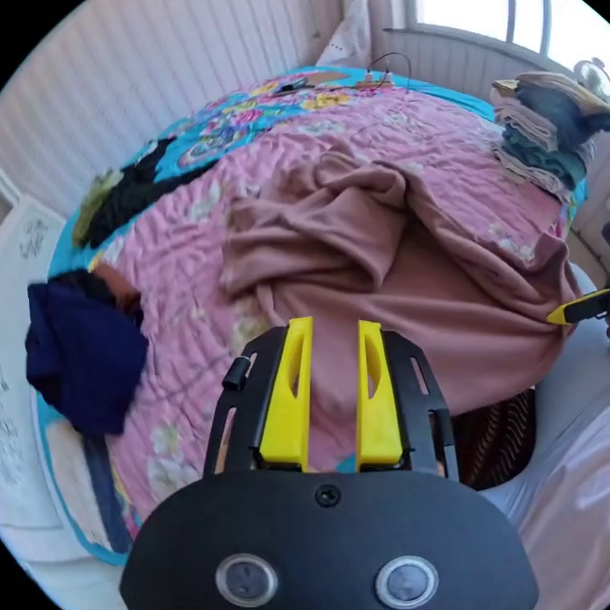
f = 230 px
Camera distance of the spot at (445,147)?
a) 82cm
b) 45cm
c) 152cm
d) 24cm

b)

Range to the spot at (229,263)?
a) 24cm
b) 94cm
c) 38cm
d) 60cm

c)

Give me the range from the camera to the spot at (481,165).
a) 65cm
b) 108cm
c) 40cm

c)

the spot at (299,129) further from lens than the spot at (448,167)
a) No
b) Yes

b)

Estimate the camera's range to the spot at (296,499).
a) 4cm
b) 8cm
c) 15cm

a)

